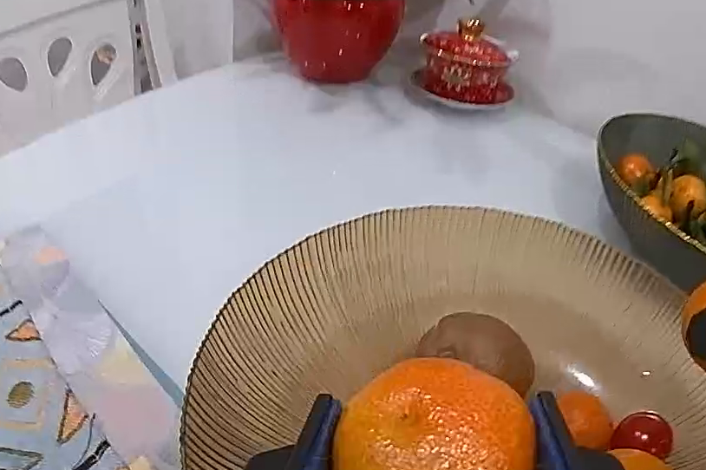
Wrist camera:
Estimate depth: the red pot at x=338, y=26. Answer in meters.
0.527 m
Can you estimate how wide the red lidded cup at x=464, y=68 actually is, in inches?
3.7 in
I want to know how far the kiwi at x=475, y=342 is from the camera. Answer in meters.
0.256 m
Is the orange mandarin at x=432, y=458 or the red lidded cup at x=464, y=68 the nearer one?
The orange mandarin
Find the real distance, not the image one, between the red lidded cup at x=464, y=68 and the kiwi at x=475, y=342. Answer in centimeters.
37.1 cm
